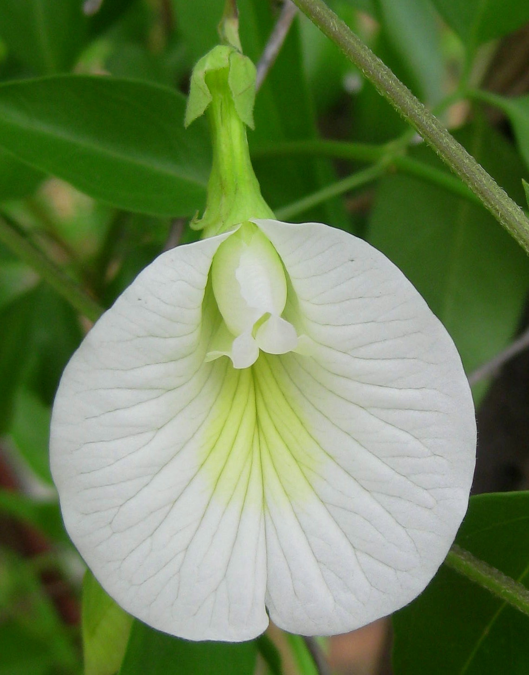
### Tell me how long the green calyx is, end to end.
1.8 cm

### How wide is the green calyx, so I know how far to open the claw?
0.6 cm

### Measure the green calyx located at column 228, row 138 to the large white petal located at column 358, row 436, straight line.
A: 1.7 cm B: 0.9 cm C: 5.8 cm D: 3.2 cm
D

